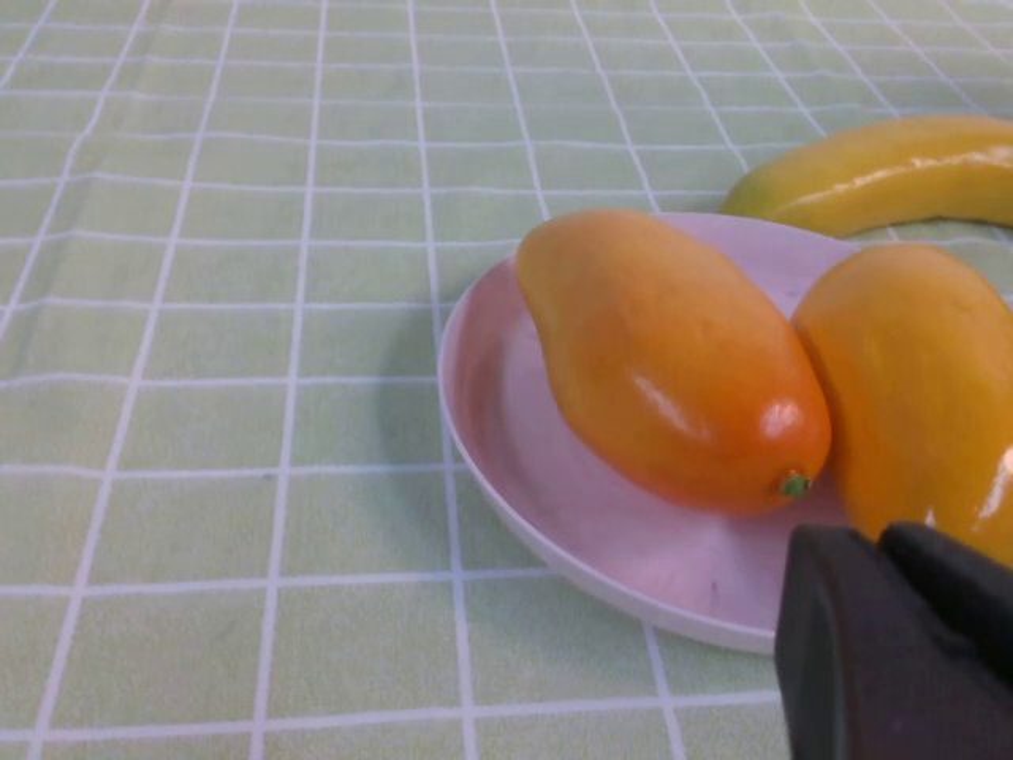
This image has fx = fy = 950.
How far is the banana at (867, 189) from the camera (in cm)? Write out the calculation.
Real span ≈ 4.4 cm
Opposite edges: (863, 125), (870, 228)
Span in pixels = sqrt((870 - 863)^2 + (228 - 125)^2) = 103 px
Depth = focal length * real span / span in pixels = 950 * 4.4 / 103 = 40.6 cm
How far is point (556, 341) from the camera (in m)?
0.265
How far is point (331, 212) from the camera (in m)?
0.391
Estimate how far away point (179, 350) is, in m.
0.322
